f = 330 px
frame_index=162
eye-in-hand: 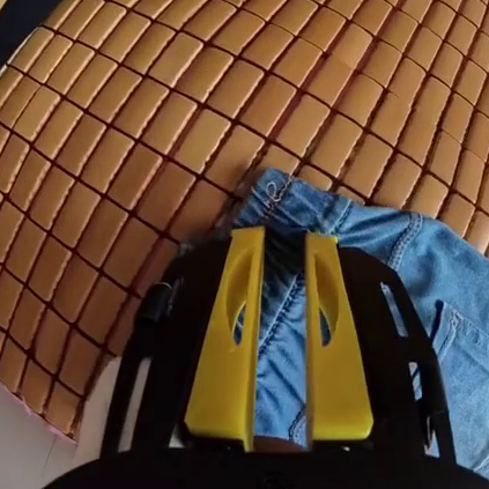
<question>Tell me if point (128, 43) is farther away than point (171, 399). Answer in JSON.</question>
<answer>{"value": true}</answer>
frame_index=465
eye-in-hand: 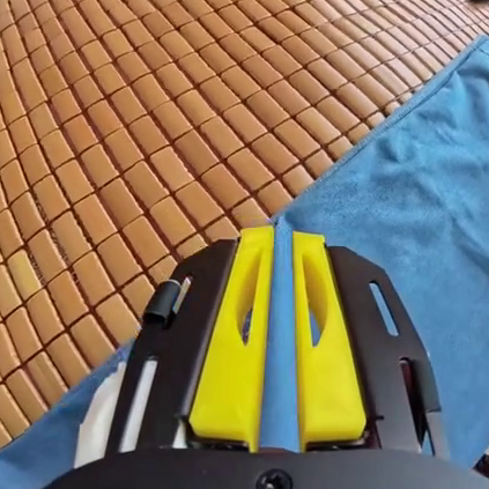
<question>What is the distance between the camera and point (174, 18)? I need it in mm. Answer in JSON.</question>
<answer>{"value_mm": 308}</answer>
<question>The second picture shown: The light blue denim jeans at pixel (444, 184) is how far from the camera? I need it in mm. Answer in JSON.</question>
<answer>{"value_mm": 255}</answer>
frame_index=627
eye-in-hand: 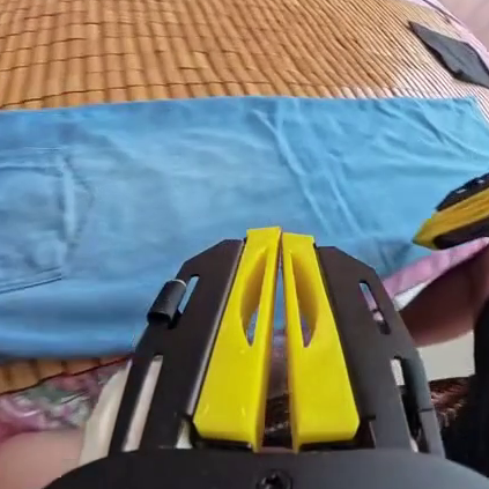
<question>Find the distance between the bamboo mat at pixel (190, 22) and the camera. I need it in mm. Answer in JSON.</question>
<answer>{"value_mm": 469}</answer>
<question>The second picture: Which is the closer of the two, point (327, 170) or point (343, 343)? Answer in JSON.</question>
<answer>{"value": "point (343, 343)"}</answer>
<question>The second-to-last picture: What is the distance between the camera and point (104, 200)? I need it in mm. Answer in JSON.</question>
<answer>{"value_mm": 258}</answer>
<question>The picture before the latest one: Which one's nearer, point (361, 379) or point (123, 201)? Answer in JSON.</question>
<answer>{"value": "point (361, 379)"}</answer>
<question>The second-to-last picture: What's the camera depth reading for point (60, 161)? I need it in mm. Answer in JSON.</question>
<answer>{"value_mm": 265}</answer>
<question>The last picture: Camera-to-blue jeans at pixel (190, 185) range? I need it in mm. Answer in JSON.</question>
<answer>{"value_mm": 310}</answer>
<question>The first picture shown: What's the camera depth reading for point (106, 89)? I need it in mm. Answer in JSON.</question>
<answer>{"value_mm": 211}</answer>
